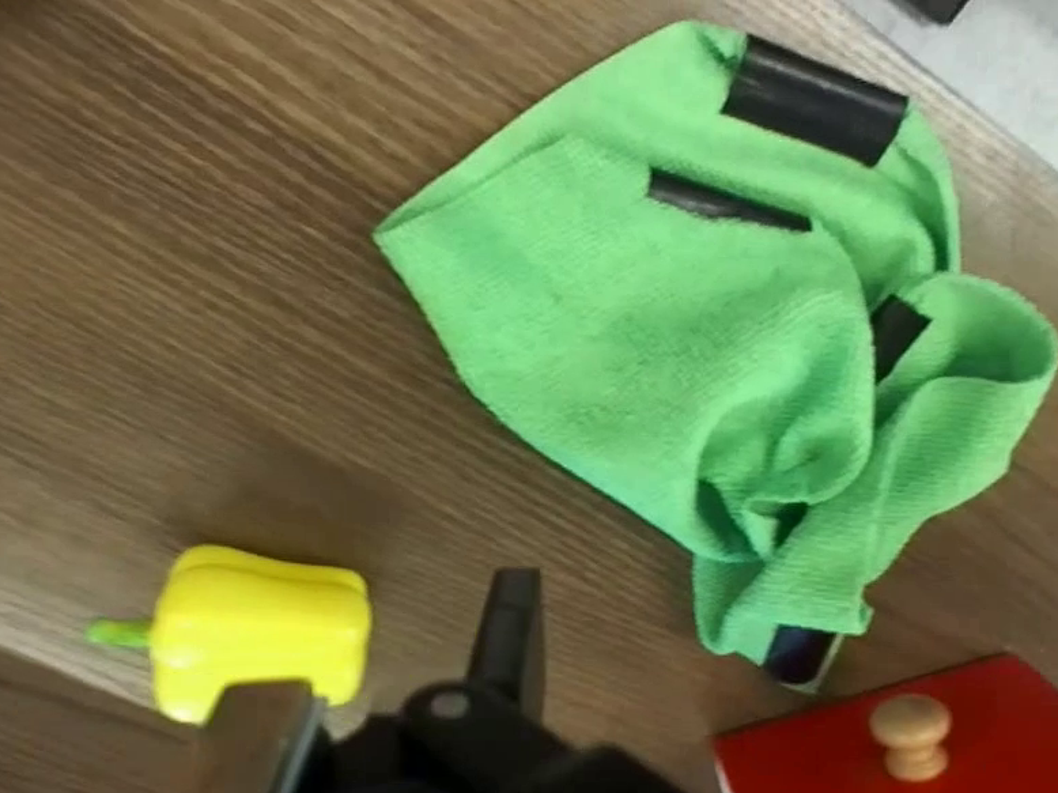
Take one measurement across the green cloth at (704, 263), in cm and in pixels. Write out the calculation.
True size ≈ 16.7 cm
Edges: (549, 95), (935, 514)
Apparent size = sqrt((935 - 549)^2 + (514 - 95)^2) = 570 px
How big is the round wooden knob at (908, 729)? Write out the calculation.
True size ≈ 2.6 cm
Edges: (904, 779), (912, 695)
Apparent size = sqrt((912 - 904)^2 + (779 - 695)^2) = 84 px
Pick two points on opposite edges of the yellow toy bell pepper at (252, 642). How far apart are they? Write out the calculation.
True size ≈ 5.8 cm
Edges: (151, 624), (364, 663)
Apparent size = sqrt((364 - 151)^2 + (663 - 624)^2) = 217 px
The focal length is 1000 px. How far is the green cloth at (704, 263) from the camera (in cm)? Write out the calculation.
Distance from the camera = focal length * true size / apparent size = 1000 * 16.7 / 570 = 29.3 cm
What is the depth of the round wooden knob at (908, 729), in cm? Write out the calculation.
Distance from the camera = focal length * true size / apparent size = 1000 * 2.6 / 84 = 31.0 cm
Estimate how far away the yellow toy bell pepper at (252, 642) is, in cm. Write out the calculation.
Distance from the camera = focal length * true size / apparent size = 1000 * 5.8 / 217 = 26.7 cm
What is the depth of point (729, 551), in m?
0.31
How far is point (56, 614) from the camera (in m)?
0.31
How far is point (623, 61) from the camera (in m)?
0.27
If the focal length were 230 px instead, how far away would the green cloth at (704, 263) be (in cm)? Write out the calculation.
Distance from the camera = focal length * true size / apparent size = 230 * 16.7 / 570 = 6.7 cm
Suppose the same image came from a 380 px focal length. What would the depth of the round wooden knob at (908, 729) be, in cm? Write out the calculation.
Distance from the camera = focal length * true size / apparent size = 380 * 2.6 / 84 = 11.8 cm
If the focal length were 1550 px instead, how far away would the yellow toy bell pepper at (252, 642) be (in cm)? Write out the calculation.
Distance from the camera = focal length * true size / apparent size = 1550 * 5.8 / 217 = 41.4 cm
